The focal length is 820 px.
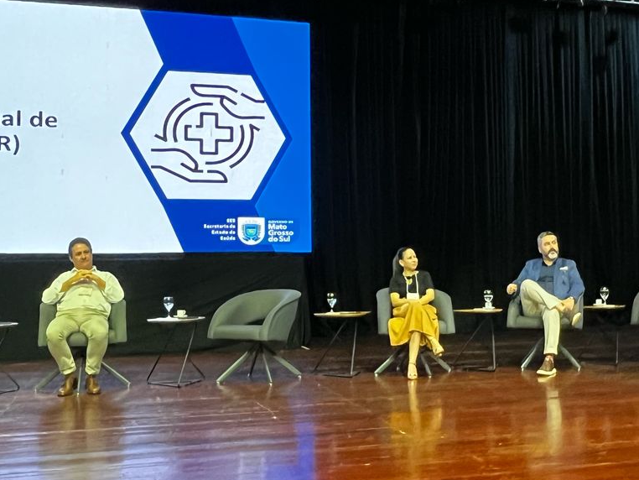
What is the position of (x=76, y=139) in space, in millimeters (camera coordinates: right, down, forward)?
(-2084, -877, 7316)

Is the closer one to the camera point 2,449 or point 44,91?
point 2,449

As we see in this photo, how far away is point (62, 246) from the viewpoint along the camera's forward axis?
7320 millimetres

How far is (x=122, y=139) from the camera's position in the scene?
7408mm

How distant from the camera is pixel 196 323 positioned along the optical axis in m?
7.57

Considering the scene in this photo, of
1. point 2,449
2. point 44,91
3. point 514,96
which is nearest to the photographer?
point 2,449

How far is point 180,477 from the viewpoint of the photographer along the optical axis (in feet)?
9.70

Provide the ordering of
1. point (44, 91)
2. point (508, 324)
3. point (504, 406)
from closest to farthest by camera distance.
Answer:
point (504, 406) → point (508, 324) → point (44, 91)

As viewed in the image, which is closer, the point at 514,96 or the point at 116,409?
the point at 116,409

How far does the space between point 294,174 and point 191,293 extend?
4.74ft

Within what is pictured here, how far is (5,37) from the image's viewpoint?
23.8 ft

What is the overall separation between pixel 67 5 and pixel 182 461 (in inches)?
210

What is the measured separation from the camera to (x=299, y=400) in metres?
4.76

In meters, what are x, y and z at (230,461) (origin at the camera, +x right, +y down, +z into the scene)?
(-0.33, 0.83, 3.18)

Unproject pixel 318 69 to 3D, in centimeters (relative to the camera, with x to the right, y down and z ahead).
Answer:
(0, -175, 836)

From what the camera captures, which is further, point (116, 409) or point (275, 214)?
point (275, 214)

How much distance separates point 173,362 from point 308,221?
1.77m

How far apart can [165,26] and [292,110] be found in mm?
1374

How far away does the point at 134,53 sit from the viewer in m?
7.51

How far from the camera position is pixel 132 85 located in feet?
24.5

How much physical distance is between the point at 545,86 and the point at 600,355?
3749mm

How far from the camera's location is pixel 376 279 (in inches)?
337

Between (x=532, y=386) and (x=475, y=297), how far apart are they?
3.93m
